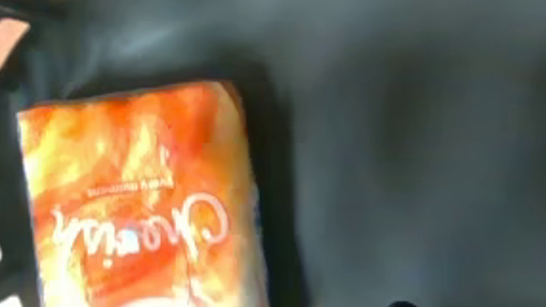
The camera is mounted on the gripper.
Please give distance of point (x=466, y=273) from point (x=428, y=143). (in metres) Number only.
0.032

If you measured straight from point (x=256, y=185) to point (x=157, y=206) with a ruler, what would you get? (in metres) Number only.
0.031

Judging from the image, how far is point (x=329, y=266) from point (x=508, y=33)? (in metres) Number only.
0.069

Point (x=329, y=266) — depth? (in metres) Number only.
0.166

Depth to point (x=157, y=206), please. (in metres) Number only.
0.144

